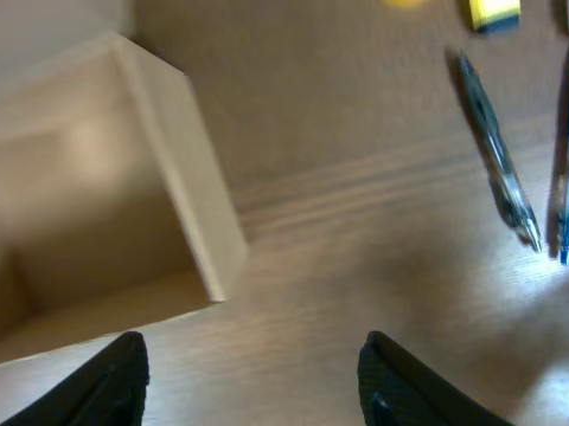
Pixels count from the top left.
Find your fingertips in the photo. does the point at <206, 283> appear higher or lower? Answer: higher
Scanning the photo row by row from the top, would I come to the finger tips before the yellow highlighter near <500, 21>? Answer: no
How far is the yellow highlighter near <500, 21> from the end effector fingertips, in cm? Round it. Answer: 26 centimetres
